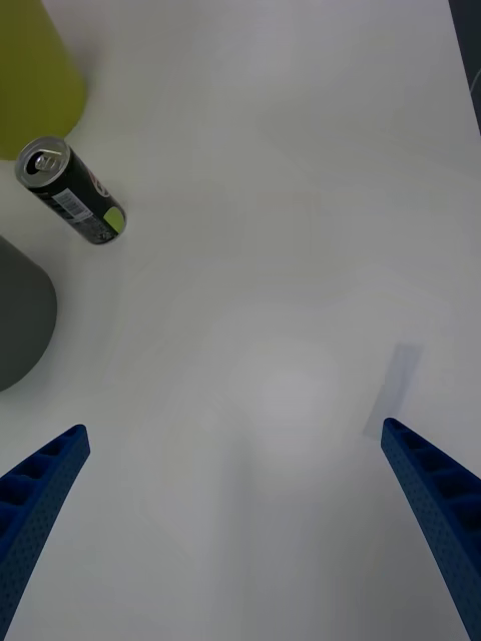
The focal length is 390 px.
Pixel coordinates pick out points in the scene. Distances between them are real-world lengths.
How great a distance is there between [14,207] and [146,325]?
0.792 feet

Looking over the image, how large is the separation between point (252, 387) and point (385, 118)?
0.968 feet

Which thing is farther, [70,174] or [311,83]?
[311,83]

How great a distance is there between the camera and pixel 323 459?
31.0cm

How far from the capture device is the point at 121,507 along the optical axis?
33.4cm

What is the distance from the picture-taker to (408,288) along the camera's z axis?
335 millimetres

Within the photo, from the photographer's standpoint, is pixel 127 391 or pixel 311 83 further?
pixel 311 83

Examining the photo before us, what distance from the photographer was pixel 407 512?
288 millimetres

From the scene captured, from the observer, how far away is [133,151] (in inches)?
17.58

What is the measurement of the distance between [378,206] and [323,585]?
31.6 cm

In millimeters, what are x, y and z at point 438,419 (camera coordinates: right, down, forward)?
(153, 74, 301)

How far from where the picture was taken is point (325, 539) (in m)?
0.294

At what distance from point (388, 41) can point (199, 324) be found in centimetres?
36.2

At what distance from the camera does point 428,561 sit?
27.7cm

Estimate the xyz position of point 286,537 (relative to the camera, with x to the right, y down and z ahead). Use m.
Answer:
(0.036, 0.165, 0.300)

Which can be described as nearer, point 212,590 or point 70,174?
point 212,590

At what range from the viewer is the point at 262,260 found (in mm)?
372
